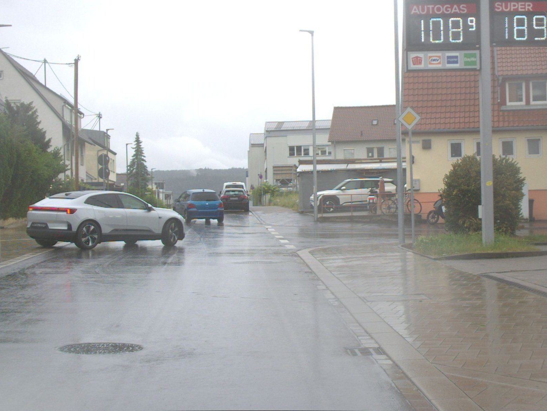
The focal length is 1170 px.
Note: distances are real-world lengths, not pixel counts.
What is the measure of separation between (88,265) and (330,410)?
75.7 feet

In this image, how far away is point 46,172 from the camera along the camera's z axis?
50.5m

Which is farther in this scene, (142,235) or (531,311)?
(142,235)

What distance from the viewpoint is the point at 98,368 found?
9929mm

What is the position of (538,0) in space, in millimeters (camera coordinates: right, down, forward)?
(5681, -4367, 25201)

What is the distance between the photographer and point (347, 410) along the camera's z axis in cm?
829

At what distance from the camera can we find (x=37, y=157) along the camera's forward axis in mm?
47759

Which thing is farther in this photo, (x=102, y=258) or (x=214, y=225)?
(x=214, y=225)

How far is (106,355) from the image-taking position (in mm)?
10975

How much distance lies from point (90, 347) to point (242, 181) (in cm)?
6578

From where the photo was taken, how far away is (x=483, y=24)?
25105mm

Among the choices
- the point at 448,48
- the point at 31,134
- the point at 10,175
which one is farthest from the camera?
the point at 31,134

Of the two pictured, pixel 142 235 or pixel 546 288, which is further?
pixel 142 235

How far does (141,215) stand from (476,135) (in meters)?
21.3

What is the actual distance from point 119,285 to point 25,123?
19.0m

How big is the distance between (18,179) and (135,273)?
14.8 meters

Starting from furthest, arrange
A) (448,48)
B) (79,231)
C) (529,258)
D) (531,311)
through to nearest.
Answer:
(79,231) → (448,48) → (529,258) → (531,311)

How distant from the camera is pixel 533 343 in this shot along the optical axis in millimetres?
11243

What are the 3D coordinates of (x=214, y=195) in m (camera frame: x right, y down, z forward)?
(-2.66, -0.44, 52.31)

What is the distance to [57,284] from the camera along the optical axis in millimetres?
30203

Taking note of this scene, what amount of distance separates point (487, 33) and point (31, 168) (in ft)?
86.3

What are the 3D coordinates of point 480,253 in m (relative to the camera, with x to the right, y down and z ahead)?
(4.10, 0.94, 23.30)

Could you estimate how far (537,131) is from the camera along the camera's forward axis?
48670 mm
